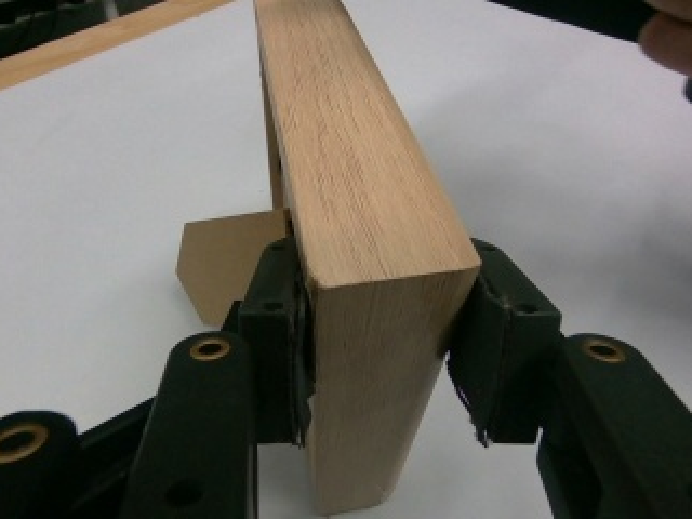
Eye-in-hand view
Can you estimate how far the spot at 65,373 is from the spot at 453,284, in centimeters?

18.3 centimeters.

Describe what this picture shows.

A black gripper holds a light wooden piece with a rounded corner over a white surface, with a flat brown piece beside it.

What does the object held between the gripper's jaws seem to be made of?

It seems to be made of wood.

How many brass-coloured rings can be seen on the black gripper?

Three brass-coloured rings can be seen.

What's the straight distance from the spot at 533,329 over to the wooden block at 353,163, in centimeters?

3.7 centimeters.

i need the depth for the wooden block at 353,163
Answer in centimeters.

7.7 centimeters.

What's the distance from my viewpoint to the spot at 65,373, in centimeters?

18.8 centimeters.

